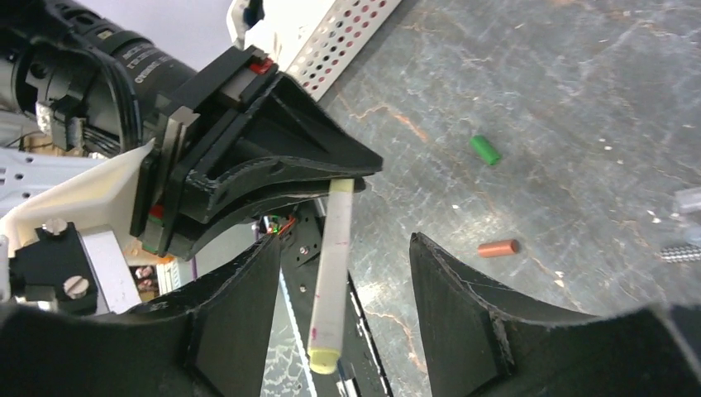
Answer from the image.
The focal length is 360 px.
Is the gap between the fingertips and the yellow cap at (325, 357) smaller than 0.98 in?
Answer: no
